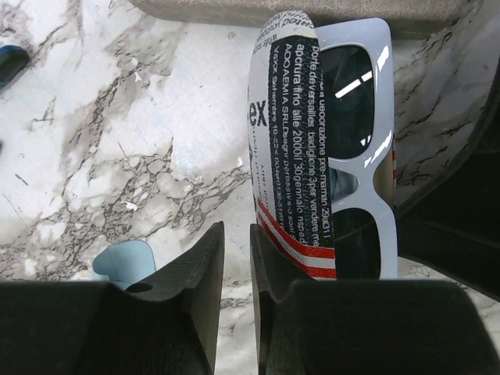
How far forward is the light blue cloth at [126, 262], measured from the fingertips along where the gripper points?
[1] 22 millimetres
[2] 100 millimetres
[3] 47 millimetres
[1] 22 millimetres
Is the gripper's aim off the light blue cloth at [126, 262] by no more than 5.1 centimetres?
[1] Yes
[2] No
[2] No
